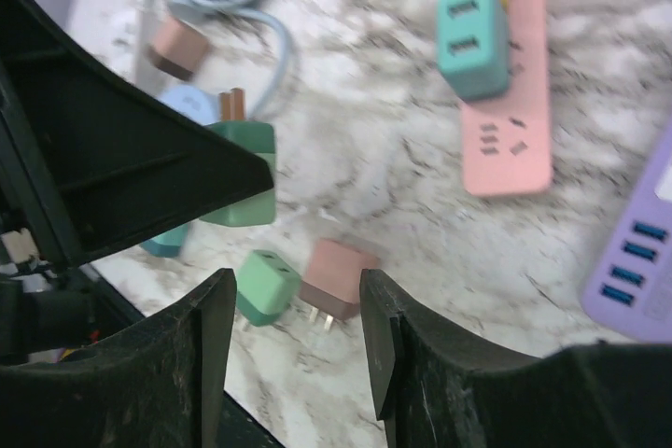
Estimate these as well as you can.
Tearing strips off a print of this image starting at its top, which of the pink power strip or the purple socket is torn away first?
1: the pink power strip
2: the purple socket
1: the pink power strip
In this photo, which way should my eyes move to go from the pink power strip to the purple socket, left or right?
1: right
2: left
1: right
From the camera's perspective, if the gripper moves sideways to knock the teal USB plug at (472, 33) aside, is the gripper side closest to the teal USB plug its left or right?
1: right
2: left
1: right
For a person standing where the camera is and facing the same way, which hand, right or left, is nearer to the purple socket?
1: right
2: left
1: right
Panning which way, right or left, would bring the pink power strip through the centre of the view before it exits?
1: left
2: right
2: right
